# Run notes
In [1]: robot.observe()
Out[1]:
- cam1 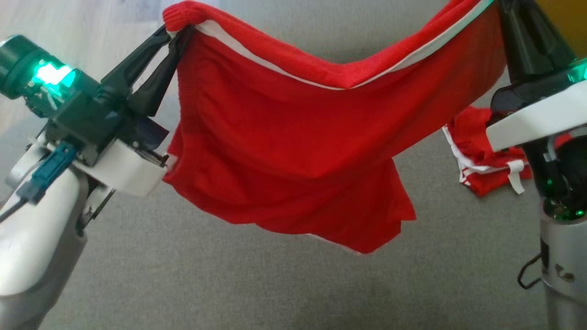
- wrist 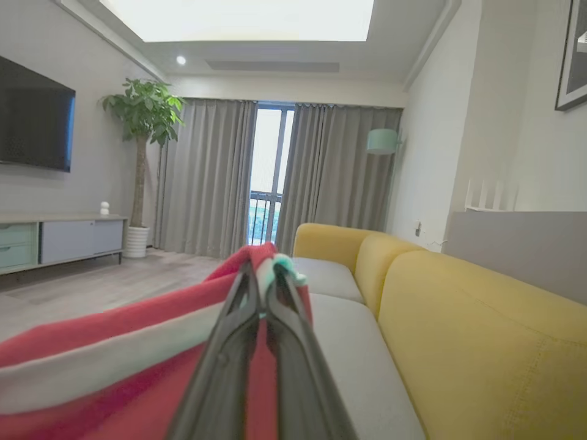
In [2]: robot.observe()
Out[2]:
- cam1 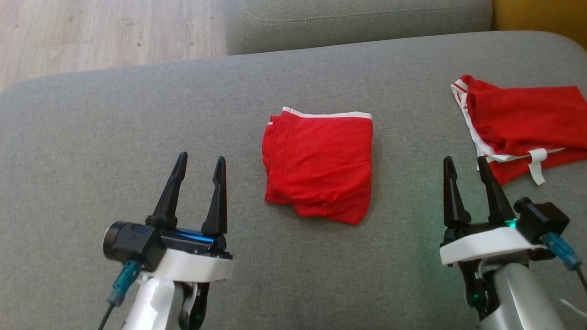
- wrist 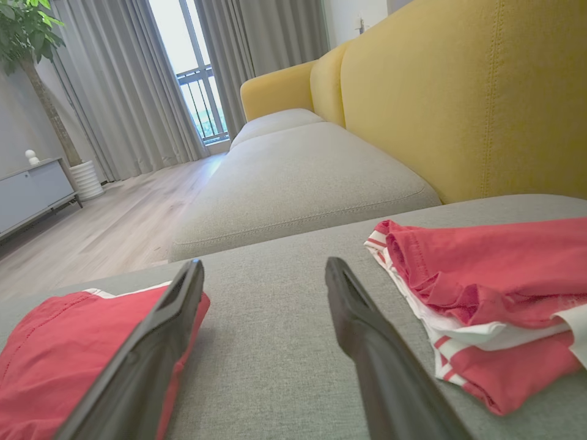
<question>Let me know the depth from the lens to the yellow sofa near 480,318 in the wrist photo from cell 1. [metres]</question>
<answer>0.65 metres</answer>
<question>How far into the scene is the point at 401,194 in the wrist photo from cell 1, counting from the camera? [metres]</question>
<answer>3.01 metres</answer>
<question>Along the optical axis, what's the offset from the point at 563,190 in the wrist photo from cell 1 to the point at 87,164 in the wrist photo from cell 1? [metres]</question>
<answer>1.40 metres</answer>
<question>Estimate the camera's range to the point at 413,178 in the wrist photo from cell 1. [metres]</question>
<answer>2.64 metres</answer>
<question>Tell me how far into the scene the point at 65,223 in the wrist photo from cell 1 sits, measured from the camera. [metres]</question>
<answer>2.14 metres</answer>
